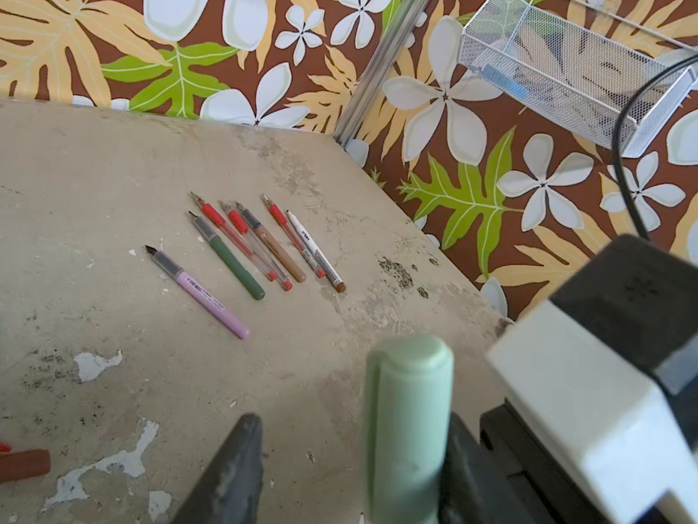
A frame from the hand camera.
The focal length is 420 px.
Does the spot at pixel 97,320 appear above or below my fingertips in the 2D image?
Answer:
above
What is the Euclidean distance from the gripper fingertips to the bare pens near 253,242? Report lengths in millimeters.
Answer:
394
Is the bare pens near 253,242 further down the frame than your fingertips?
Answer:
no
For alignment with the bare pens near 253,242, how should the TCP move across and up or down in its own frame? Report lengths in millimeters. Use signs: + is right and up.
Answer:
-107, -166
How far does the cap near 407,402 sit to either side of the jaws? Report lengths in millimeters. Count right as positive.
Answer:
+10
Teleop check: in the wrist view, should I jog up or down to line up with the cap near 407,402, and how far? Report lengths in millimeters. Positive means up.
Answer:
+24
